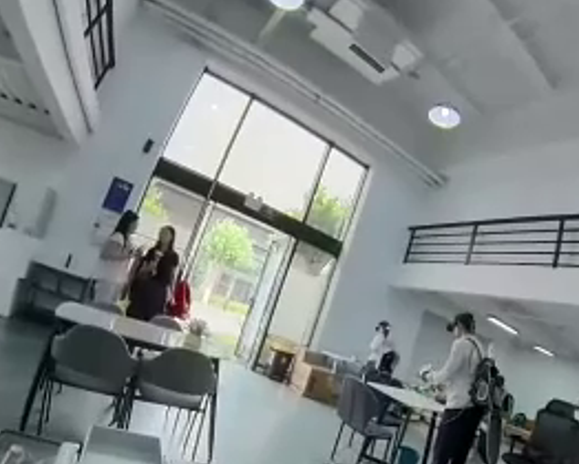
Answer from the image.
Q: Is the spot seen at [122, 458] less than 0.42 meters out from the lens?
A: No.
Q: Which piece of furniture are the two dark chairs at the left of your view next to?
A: A white-topped table
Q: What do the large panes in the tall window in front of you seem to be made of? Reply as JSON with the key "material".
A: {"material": "glass"}
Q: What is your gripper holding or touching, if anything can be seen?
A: Nothing visible; no gripper in view
